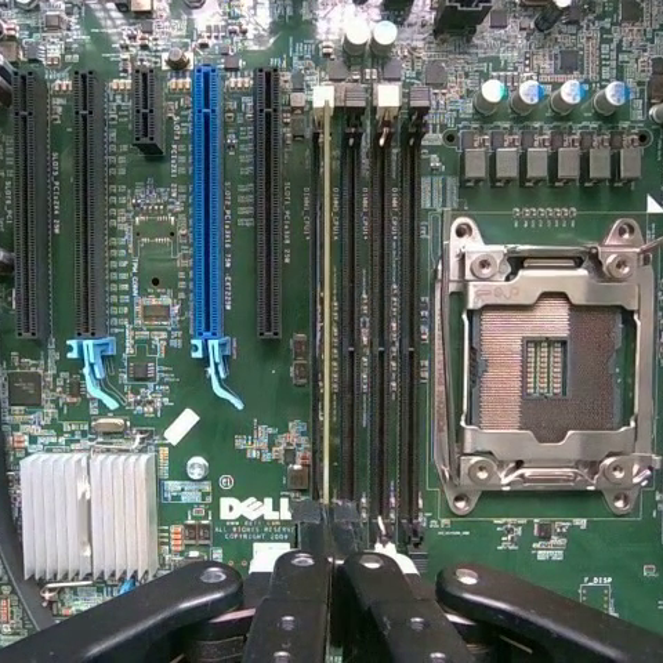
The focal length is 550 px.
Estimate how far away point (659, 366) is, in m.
0.188
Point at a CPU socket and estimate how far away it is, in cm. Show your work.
Pixel: (550, 362)
Opposite edges: (545, 246), (545, 489)
Size in the image = 489 - 246 = 243 px
Actual size ≈ 8.3 cm
Depth = focal length · actual size / size in the image = 550 · 8.3 / 243 = 18.8 cm
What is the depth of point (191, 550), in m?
0.193
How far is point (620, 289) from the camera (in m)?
0.182
